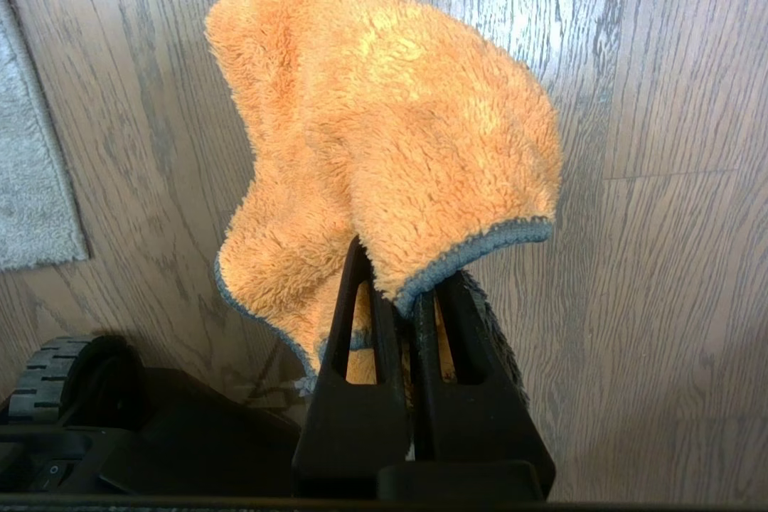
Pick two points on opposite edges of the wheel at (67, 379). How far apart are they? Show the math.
True size ≈ 12.3 cm
Endpoints: (17, 382), (140, 376)
Apparent size = sqrt((140 - 17)^2 + (382 - 376)^2) = 123 px
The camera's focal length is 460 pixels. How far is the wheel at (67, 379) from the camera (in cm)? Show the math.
Distance from the camera = focal length * true size / apparent size = 460 * 12.3 / 123 = 46.0 cm
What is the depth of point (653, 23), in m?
0.392
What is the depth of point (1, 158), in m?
0.443
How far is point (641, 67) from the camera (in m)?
0.406
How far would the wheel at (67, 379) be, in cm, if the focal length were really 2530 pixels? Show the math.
Distance from the camera = focal length * true size / apparent size = 2530 * 12.3 / 123 = 253.0 cm
